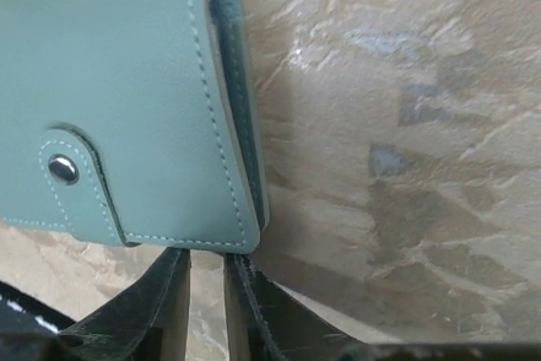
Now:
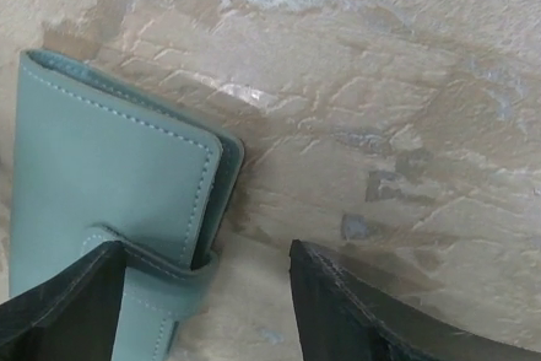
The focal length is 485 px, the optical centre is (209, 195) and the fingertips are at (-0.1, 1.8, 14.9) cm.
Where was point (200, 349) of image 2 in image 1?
[215, 308]
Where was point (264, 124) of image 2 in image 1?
[269, 37]
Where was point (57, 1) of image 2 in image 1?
out of view
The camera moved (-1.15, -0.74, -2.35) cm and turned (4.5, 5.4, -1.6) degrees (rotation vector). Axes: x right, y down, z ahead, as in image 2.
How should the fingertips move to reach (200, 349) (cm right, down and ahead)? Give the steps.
In image 1: (215, 308)
Lens distortion: small
Without the rotation = (215, 308) rotated by (-4.5, -5.4, 1.6) degrees = (165, 349)
Disparity in x = 165 - 200 = -35 px
Pixels from centre = 165 - 209 = -44 px
Depth = (focal length * move right - pixels from centre * move ahead) / disparity = (485 * (-1.15) - (-44) * (-2.35)) / (-35) = (-557.75 - 103.4) / (-35) = -661.15 / (-35) = 18.9 cm
Right of the camera = (x - centre x) * depth / focal length = (200 - 209) * 18.9 / 485 = -0.4 cm
Down from the camera = (y - centre y) * depth / focal length = (349 - 195) * 18.9 / 485 = 6.0 cm
From the fingertips = (right, down, depth) - fingertips = (-0.4, 6.0, 18.9) - (-0.1, 1.8, 14.9) = (-0.3, 4.2, 4.0) cm
Between the fingers? no
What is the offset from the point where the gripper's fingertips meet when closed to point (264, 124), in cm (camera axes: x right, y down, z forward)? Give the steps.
In image 1: (269, 37)
Lens distortion: small
Without the rotation = (269, 37) rotated by (-4.5, -5.4, 1.6) degrees = (226, 80)
Disparity in y = 80 - 124 = -44 px
Pixels from centre = 80 - 195 = -115 px
Depth = (focal length * move down - pixels from centre * move ahead) / disparity = (485 * (-0.74) - (-115) * (-2.35)) / (-44) = (-358.9 - 270.25) / (-44) = -629.15 / (-44) = 14.3 cm
Right of the camera = (x - centre x) * depth / focal length = (264 - 209) * 14.3 / 485 = 1.6 cm
Down from the camera = (y - centre y) * depth / focal length = (124 - 195) * 14.3 / 485 = -2.1 cm
From the fingertips = (right, down, depth) - fingertips = (1.6, -2.1, 14.3) - (-0.1, 1.8, 14.9) = (1.7, -3.9, -0.6) cm
Between the fingers? no
